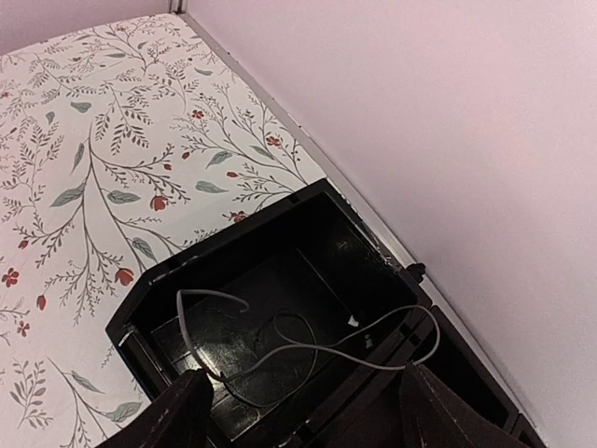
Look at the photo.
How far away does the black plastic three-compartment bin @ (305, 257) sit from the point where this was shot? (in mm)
275 mm.
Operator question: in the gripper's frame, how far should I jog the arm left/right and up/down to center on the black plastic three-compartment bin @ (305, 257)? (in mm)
4 mm to the right / 57 mm down.
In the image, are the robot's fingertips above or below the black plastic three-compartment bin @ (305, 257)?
Below.
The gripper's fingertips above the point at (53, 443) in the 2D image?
Yes.
